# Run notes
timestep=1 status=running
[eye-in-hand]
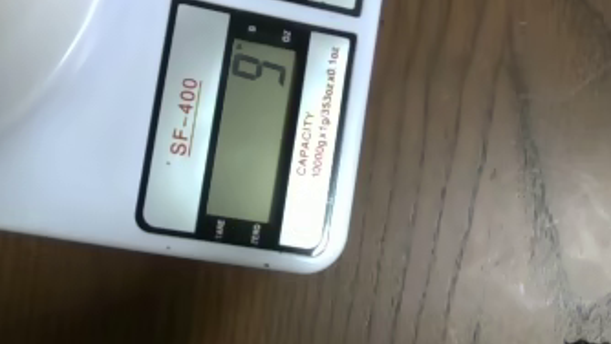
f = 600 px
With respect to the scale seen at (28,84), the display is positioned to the right in the frame.
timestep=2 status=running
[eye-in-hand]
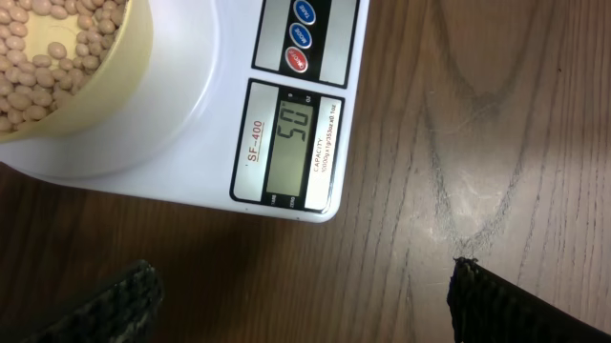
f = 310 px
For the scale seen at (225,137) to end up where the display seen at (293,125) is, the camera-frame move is 3.6 cm right, 0.8 cm up and 0.8 cm forward.
